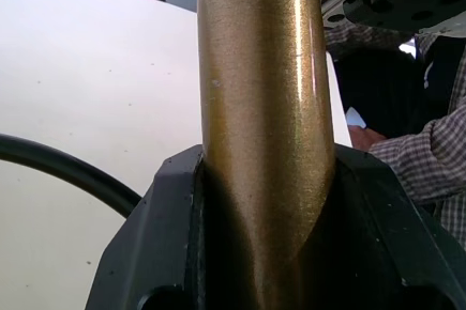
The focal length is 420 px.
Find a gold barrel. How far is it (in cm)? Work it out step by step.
Position in the image: (269, 145)
Edges: (204, 134), (331, 130)
Span in pixels = sqrt((331 - 204)**2 + (134 - 130)**2) = 127 px
Real span ~ 2.4 cm
Depth = focal length * real span / span in pixels = 420 * 2.4 / 127 = 7.9 cm
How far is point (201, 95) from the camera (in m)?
0.085
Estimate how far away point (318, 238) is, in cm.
7.1
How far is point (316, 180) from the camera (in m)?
0.074
